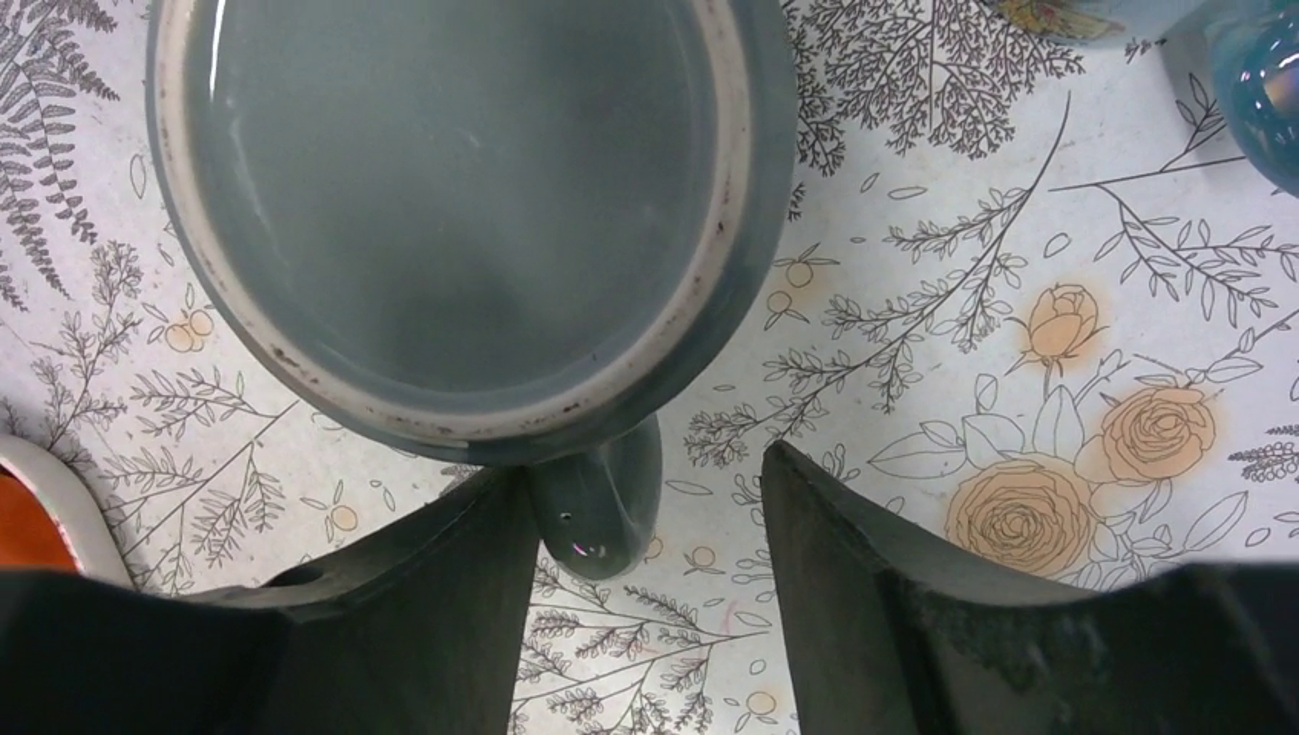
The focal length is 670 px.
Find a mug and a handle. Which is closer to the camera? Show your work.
Mug: at (475, 176), depth ≈ 9.6 cm
Handle: at (593, 489), depth ≈ 13.4 cm
Depths: 9.6 < 13.4
Closer: mug
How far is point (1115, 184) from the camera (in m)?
0.16
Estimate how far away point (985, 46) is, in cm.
15.4
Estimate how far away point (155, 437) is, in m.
0.22
